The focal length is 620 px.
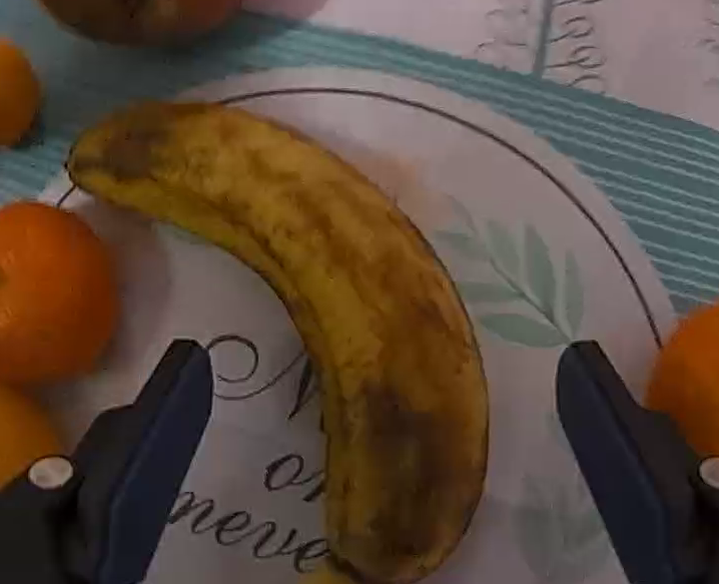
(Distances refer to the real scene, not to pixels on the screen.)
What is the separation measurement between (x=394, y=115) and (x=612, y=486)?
0.110 m

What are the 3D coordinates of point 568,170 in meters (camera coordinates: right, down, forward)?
(0.055, -0.031, 0.153)

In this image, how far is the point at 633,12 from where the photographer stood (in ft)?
0.518

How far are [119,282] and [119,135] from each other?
42mm

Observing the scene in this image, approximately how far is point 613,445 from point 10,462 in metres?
0.130

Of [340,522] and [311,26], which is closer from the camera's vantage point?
[340,522]

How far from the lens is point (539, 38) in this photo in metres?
0.159

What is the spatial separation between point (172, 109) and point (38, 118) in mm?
64

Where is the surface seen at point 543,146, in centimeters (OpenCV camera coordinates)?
(4.9, -3.8, 15.5)

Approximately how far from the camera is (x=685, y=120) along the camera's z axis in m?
0.152

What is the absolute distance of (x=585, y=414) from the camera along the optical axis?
0.336ft

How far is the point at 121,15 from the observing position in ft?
0.447

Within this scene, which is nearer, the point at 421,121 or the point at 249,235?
the point at 249,235

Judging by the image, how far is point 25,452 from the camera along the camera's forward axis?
130mm

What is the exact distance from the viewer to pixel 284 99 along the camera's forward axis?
0.162m

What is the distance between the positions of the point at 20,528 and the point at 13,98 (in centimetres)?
12.7

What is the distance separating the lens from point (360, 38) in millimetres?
163

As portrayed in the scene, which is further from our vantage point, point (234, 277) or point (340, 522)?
point (234, 277)

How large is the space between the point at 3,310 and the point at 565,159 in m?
0.146

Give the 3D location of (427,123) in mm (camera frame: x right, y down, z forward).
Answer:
(18, -45, 158)

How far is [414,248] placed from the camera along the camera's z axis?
0.127 meters
